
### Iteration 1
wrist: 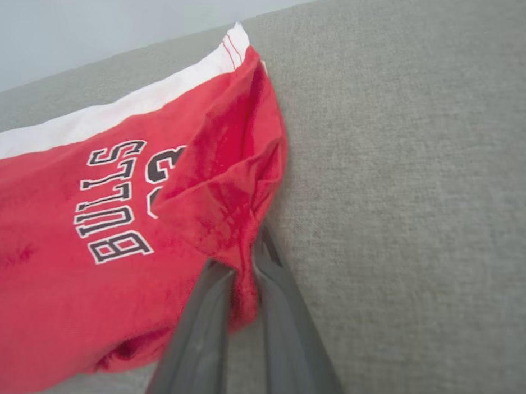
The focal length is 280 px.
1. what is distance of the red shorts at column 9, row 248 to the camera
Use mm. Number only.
142
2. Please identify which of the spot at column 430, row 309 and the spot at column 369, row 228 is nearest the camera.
spot at column 430, row 309
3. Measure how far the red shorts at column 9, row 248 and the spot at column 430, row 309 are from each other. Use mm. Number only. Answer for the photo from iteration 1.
203

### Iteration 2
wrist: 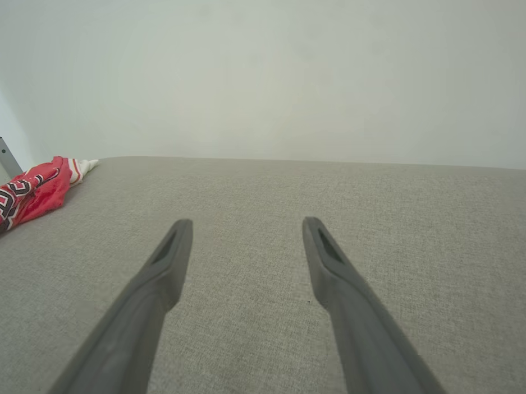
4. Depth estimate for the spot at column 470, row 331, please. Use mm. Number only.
143
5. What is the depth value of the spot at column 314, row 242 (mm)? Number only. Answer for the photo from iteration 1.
112
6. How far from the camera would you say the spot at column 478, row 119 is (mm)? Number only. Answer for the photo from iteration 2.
447
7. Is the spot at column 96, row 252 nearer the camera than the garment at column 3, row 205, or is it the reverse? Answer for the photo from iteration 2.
spot at column 96, row 252
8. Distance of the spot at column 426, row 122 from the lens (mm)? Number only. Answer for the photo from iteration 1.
130
